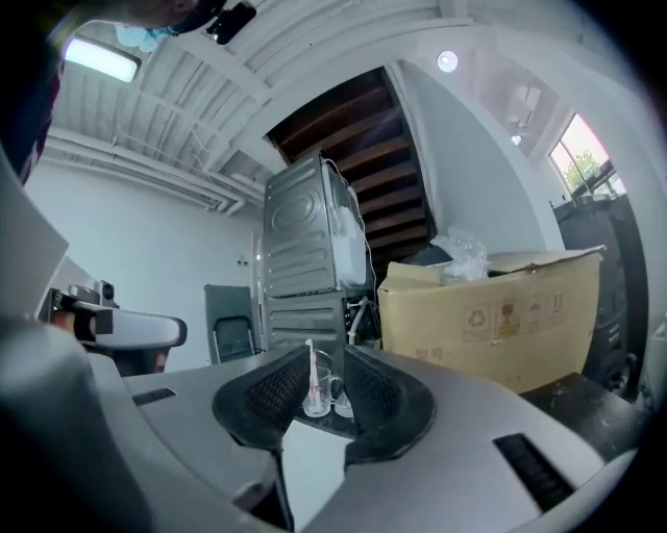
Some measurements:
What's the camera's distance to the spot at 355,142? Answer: about 1.28 m
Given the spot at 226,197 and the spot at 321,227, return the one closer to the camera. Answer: the spot at 321,227
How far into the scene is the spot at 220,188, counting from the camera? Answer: about 1.57 m
